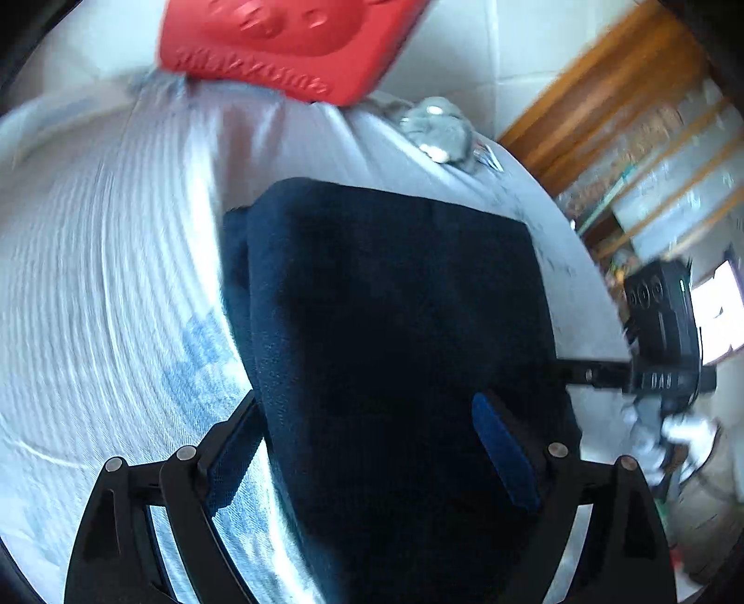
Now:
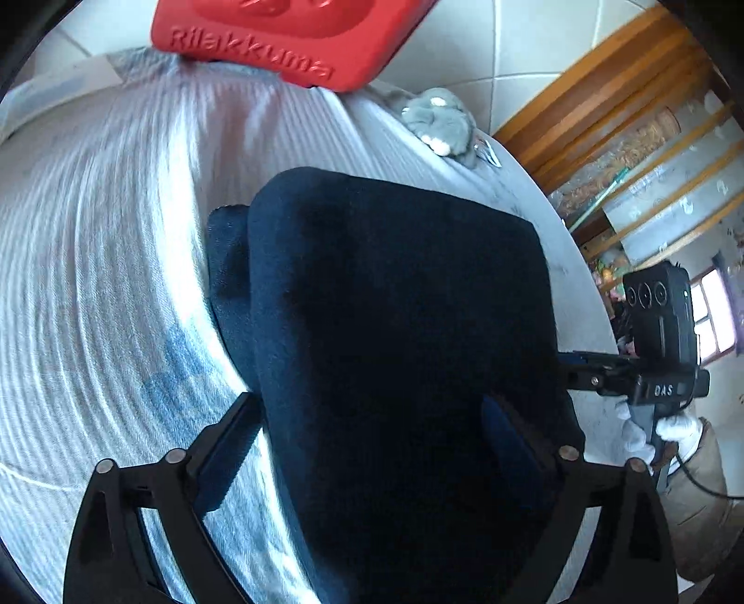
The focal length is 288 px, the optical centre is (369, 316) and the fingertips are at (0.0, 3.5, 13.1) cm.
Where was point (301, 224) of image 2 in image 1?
[296, 231]
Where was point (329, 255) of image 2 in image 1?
[323, 262]
